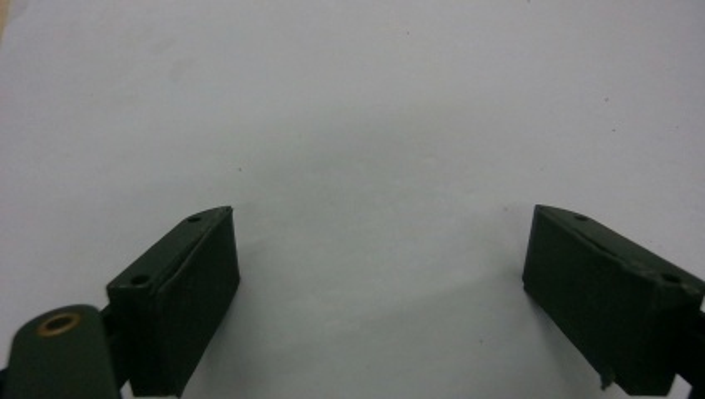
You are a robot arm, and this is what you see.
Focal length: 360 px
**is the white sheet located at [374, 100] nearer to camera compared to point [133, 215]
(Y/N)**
N.

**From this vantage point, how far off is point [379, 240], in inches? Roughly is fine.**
5 inches.

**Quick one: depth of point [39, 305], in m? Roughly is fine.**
0.12 meters.

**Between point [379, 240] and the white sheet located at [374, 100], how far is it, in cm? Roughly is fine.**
7 centimeters.

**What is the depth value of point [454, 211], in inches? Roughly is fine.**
6 inches.

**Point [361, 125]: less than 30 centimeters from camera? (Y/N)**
Y.

